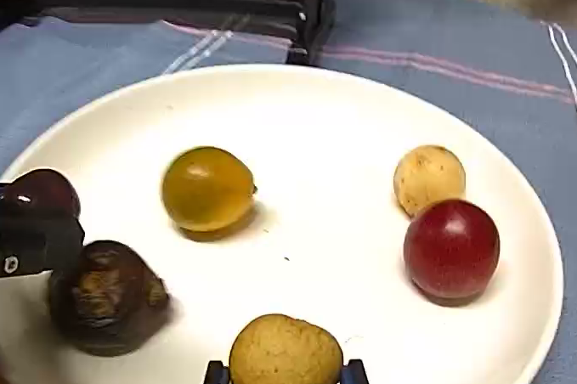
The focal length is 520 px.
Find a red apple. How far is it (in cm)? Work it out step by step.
Location: (454, 236)
Edges: (441, 299), (461, 200)
Span in the image = √((461 − 441)² + (299 − 200)²) = 101 px
Actual span ≈ 4.2 cm
Distance from the camera = focal length × actual span / span in the image = 520 × 4.2 / 101 = 21.6 cm
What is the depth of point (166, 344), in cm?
19.9
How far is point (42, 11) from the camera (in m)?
0.485
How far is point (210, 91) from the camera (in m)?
0.304
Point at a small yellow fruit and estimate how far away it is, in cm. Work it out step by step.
Location: (430, 175)
Edges: (394, 190), (460, 163)
Span in the image = √((460 − 394)² + (190 − 163)²) = 71 px
Actual span ≈ 3.5 cm
Distance from the camera = focal length × actual span / span in the image = 520 × 3.5 / 71 = 25.6 cm
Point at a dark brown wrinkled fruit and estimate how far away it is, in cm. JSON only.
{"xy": [109, 301], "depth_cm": 18.0}
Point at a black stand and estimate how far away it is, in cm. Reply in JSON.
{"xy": [297, 9], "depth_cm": 39.8}
